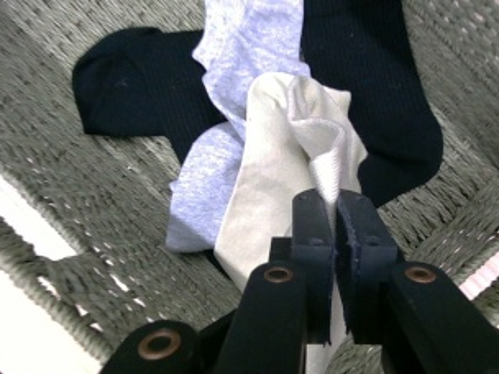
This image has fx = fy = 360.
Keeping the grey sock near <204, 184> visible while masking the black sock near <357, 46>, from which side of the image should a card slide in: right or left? right
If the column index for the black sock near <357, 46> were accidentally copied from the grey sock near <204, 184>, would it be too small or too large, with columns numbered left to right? too small
